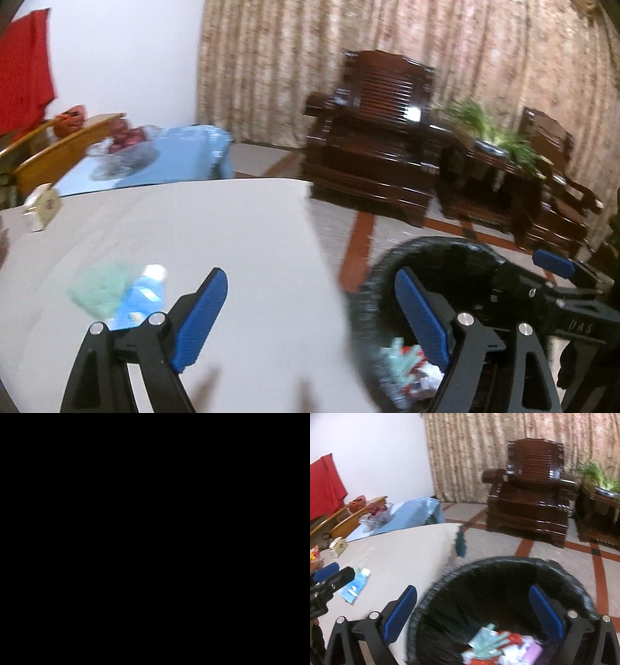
- Is the green glove located at column 489, row 642 more in the foreground than the black-lined trash bin located at column 575, row 585?
A. Yes
B. No
- B
- Relative to the camera, is pixel column 440, row 458 farther off than the blue-covered table located at column 409, row 516?
A. No
B. Yes
- B
- Checking: how far is pixel column 578, row 504 from my camera right now?
A. 73.1 cm
B. 42.2 cm
C. 126.6 cm
- C
- From where this photo was taken, how far away is pixel column 510, row 582?
A. 57.0 cm
B. 30.4 cm
- B
- Distance of the black-lined trash bin located at column 575, row 585 relative to the green glove located at column 489, row 642?
A. 27.2 cm
B. 58.7 cm
- A
- Who's closer to the camera, pixel column 568, row 473 or pixel column 395, row 482?
A. pixel column 568, row 473
B. pixel column 395, row 482
- A
- From the camera, how far is pixel column 540, row 555?
A. 71.2 cm
B. 100.7 cm
- B
